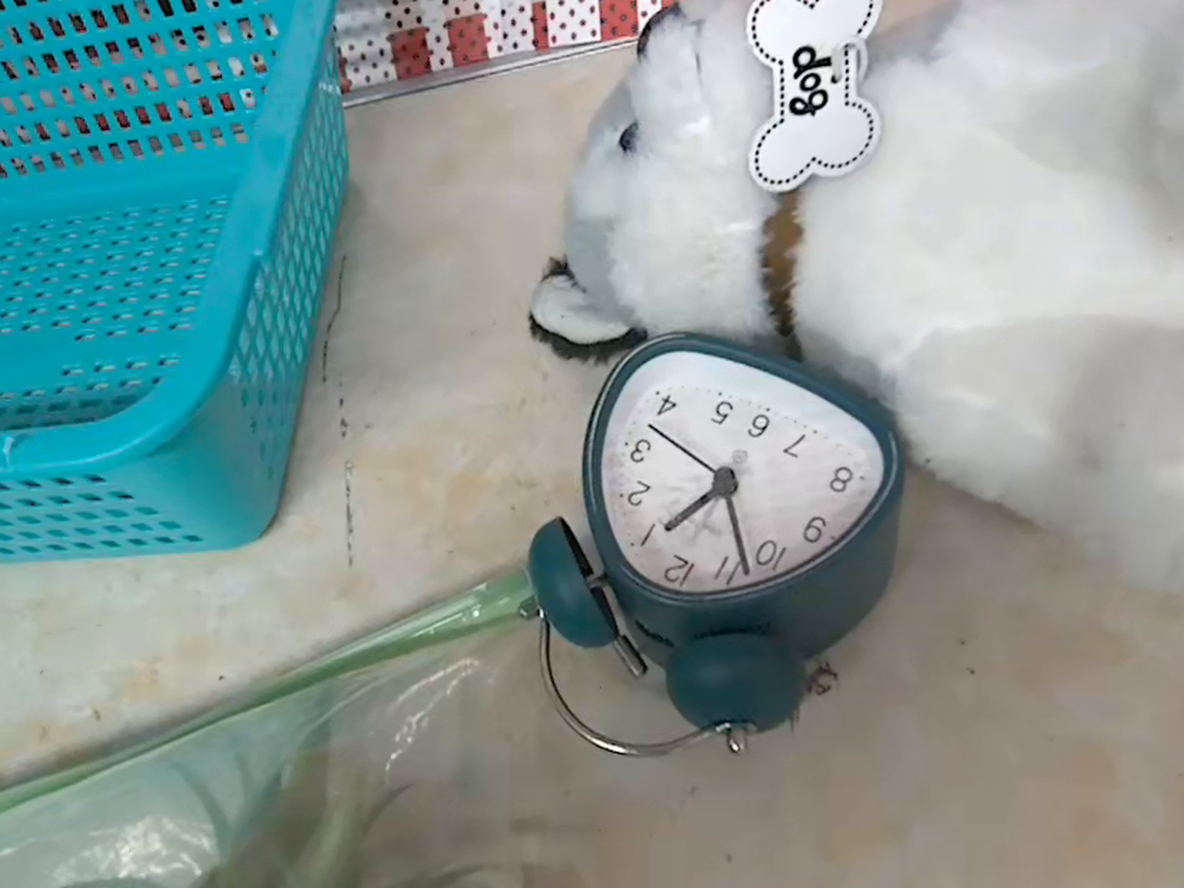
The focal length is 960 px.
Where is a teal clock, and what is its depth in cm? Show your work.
Pixel: (748, 461)
Endpoints: (584, 502), (854, 626)
Size in pixels = √((854 - 584)² + (626 - 502)²) = 297 px
Actual size ≈ 8.2 cm
Depth = focal length · actual size / size in pixels = 960 · 8.2 / 297 = 26.5 cm
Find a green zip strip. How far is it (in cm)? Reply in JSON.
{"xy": [498, 599], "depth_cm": 31.6}
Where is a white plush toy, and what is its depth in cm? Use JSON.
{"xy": [1110, 265], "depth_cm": 22.4}
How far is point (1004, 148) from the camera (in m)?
0.232
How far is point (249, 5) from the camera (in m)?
0.406
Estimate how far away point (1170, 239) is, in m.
0.216
